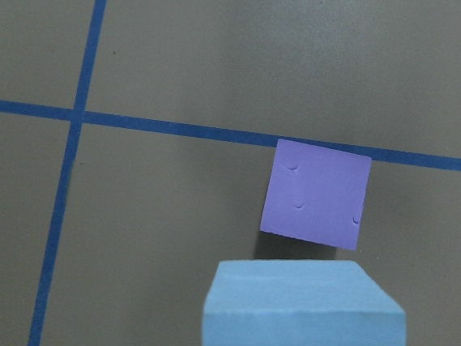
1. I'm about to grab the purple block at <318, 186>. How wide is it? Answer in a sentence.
The width across the purple block at <318, 186> works out to 60 mm.
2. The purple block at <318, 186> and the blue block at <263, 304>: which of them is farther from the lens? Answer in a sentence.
Between the purple block at <318, 186> and the blue block at <263, 304>, the object deeper in the scene is the purple block.
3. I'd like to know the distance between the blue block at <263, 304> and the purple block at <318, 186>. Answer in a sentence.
The distance from the blue block at <263, 304> to the purple block at <318, 186> is 137 mm.
